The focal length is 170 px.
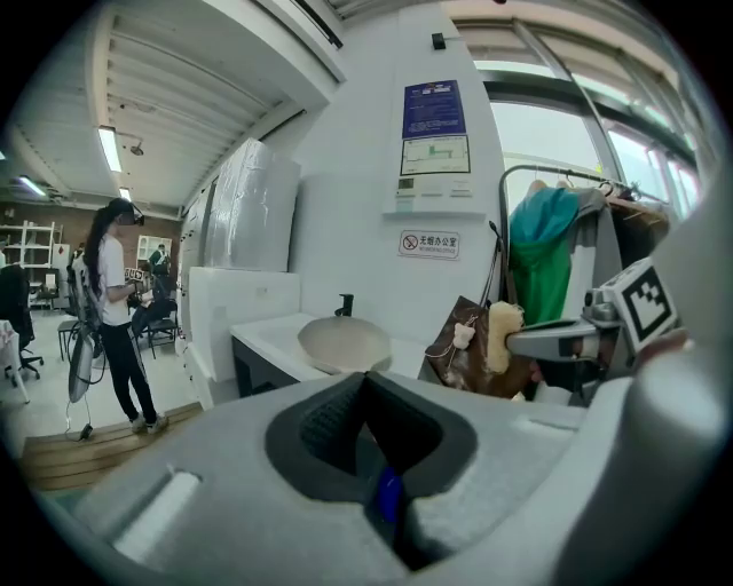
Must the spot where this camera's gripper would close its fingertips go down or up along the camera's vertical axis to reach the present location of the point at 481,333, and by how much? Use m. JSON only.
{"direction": "down", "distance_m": 0.085}

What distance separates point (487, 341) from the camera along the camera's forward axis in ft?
1.449

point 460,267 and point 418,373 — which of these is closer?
point 418,373

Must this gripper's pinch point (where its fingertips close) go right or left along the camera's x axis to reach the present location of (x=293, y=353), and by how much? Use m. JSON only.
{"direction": "left", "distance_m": 0.234}

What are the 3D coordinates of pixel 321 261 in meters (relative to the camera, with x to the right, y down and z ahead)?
(-0.237, -0.153, 0.926)

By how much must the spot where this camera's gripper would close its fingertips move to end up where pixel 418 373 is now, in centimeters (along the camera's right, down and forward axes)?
(15.4, 20.0, 36.3)

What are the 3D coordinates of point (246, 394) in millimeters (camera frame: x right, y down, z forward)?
(-558, 501, 652)

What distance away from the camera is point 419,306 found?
0.703 m

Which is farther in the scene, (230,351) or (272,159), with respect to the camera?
(272,159)

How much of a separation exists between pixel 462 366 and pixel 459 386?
2.40 inches

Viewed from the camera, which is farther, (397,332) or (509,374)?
(397,332)

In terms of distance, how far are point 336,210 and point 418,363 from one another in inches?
32.87

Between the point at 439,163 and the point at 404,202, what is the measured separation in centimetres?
23.2

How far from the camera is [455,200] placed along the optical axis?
0.582 meters

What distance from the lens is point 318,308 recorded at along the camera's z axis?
3.069 feet

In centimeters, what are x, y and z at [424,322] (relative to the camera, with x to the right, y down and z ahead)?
(25.0, 13.8, 69.2)

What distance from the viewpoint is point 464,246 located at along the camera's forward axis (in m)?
0.613

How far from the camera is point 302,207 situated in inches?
39.19

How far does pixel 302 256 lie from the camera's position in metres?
0.986

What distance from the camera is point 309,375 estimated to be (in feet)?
1.320

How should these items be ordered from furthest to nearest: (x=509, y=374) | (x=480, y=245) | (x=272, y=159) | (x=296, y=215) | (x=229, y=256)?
(x=296, y=215), (x=272, y=159), (x=229, y=256), (x=480, y=245), (x=509, y=374)

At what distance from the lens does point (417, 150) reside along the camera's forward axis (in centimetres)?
64.1

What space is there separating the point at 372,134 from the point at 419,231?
0.643 meters

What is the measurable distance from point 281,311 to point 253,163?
0.794 m

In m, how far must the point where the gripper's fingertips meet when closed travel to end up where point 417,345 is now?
0.633

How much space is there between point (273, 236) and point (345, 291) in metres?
0.495

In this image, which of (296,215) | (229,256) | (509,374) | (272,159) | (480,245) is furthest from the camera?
(296,215)
